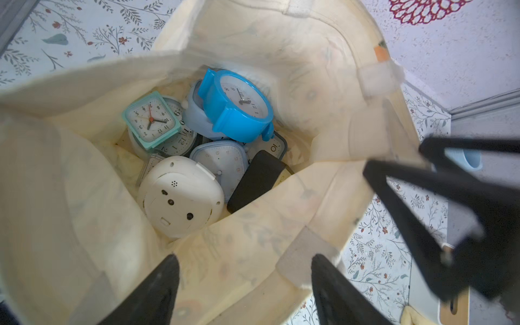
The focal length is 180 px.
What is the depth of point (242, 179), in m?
0.26
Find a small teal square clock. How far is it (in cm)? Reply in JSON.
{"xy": [152, 119], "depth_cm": 25.5}
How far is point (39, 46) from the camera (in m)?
0.30
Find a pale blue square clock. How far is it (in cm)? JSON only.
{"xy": [219, 163], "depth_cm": 26.6}
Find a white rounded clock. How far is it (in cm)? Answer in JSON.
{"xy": [179, 197], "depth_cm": 21.9}
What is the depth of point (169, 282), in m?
0.08
